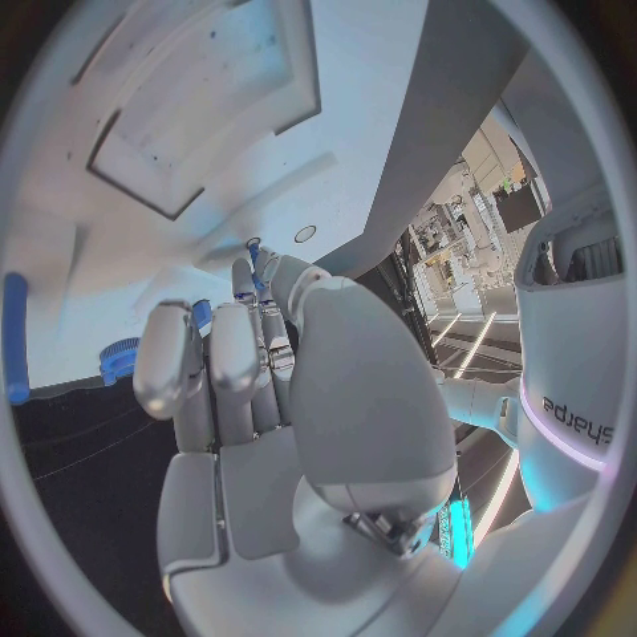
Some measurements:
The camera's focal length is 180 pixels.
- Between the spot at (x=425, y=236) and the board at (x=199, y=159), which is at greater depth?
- The spot at (x=425, y=236)
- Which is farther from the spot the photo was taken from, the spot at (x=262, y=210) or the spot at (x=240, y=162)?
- The spot at (x=262, y=210)
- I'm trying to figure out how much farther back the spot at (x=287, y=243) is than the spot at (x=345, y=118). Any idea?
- About 8.7cm
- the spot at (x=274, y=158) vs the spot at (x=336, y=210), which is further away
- The spot at (x=336, y=210)
